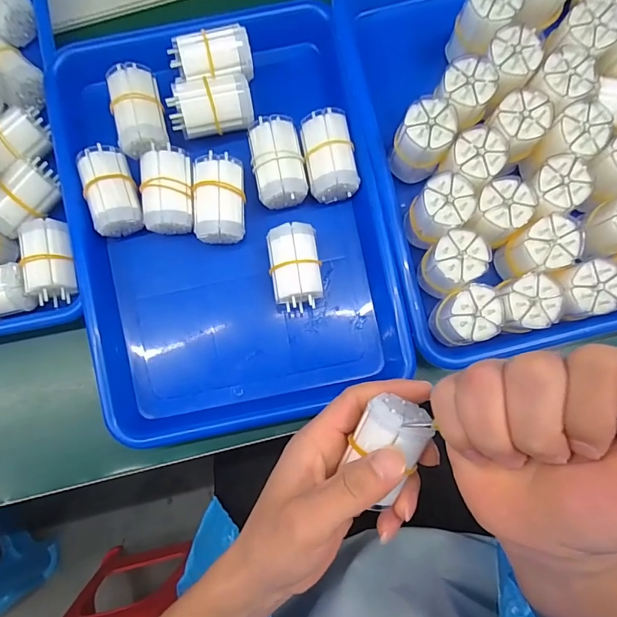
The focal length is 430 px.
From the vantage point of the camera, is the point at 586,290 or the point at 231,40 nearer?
the point at 586,290

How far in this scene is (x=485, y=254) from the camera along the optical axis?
31.0 cm

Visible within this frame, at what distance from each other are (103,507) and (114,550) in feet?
0.857

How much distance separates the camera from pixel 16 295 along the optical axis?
332 millimetres

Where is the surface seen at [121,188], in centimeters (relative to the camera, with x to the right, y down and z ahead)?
(-14.7, -9.3, 34.5)

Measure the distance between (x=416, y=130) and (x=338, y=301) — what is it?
5.36 inches

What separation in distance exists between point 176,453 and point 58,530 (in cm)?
94.6

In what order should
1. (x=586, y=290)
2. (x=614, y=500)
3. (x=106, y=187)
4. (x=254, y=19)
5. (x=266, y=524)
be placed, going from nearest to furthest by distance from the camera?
(x=614, y=500) < (x=266, y=524) < (x=586, y=290) < (x=106, y=187) < (x=254, y=19)

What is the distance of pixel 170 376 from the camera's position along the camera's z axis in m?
0.350

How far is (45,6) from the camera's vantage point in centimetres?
38.3

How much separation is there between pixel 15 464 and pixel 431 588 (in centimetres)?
39.1

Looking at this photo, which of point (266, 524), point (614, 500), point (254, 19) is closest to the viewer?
point (614, 500)

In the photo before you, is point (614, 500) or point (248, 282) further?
point (248, 282)

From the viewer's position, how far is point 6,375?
0.351 m

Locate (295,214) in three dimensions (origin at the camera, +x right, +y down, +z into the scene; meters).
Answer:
(-0.012, -0.078, 0.378)

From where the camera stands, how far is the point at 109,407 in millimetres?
325

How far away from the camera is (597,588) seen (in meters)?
0.213

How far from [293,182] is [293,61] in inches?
5.12

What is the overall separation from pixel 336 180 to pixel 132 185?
6.36 inches

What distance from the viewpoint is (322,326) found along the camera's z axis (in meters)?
0.358

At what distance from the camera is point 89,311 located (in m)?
0.335

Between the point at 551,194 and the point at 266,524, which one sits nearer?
the point at 266,524

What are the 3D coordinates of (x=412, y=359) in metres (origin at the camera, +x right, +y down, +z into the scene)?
(0.080, 0.041, 0.333)
